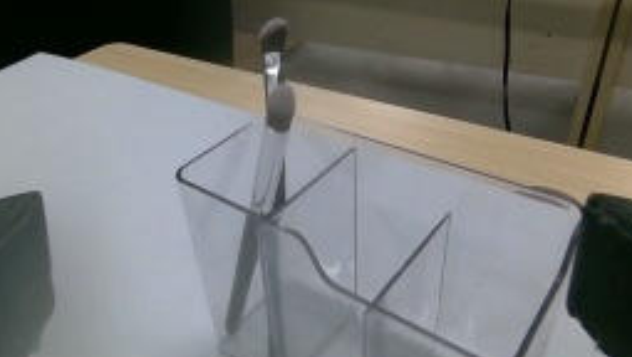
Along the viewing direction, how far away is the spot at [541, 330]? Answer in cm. 16.1cm
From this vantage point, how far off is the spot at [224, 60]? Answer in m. 1.419m
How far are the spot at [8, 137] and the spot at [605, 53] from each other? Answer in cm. 129.4cm
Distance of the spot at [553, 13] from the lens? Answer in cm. 130.9cm
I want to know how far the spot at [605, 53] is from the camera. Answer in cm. 130.3cm
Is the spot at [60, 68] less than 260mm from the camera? No
